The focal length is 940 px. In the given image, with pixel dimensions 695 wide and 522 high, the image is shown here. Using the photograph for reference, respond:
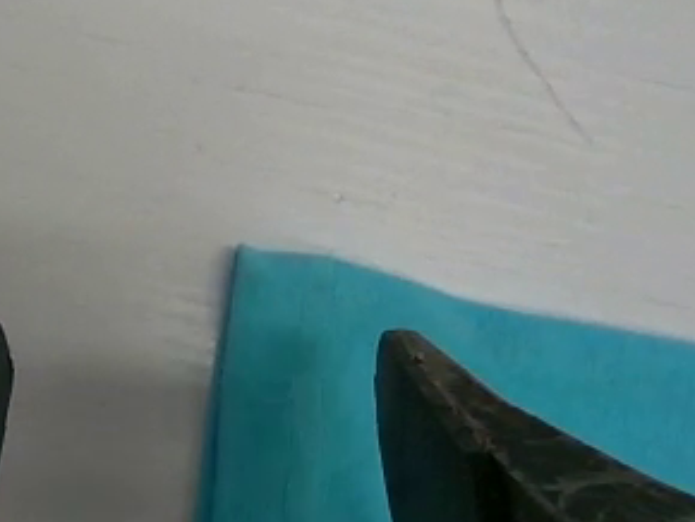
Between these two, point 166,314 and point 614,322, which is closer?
point 166,314

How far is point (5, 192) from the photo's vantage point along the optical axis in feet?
0.571

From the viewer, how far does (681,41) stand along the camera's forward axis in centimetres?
21.6

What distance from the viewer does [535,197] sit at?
0.661 feet

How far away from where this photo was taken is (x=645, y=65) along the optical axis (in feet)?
0.697

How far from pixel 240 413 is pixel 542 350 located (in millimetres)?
63

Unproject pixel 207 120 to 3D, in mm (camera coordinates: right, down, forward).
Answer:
(-28, -28, 186)

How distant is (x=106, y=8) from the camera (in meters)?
0.184

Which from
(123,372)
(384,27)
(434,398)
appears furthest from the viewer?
(384,27)

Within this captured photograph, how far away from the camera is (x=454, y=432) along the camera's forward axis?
10.2 cm

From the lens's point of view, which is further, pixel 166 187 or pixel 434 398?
pixel 166 187

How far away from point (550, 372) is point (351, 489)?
0.047 m

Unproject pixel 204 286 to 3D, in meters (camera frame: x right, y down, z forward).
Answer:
(-0.028, 0.005, 0.181)

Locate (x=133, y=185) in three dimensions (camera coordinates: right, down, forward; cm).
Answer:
(-4.2, -1.5, 18.1)

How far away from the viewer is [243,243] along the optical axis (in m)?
0.184

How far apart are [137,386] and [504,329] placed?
74 mm

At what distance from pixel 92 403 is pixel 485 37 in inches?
4.38

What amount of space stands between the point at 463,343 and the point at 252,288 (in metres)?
0.044

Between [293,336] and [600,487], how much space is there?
10.2 cm

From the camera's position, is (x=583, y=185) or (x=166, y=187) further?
(x=583, y=185)

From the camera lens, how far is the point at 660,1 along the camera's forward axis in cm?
21.6

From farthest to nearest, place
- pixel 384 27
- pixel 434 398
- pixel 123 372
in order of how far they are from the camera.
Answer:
pixel 384 27 → pixel 123 372 → pixel 434 398

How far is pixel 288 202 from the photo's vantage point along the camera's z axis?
0.188m
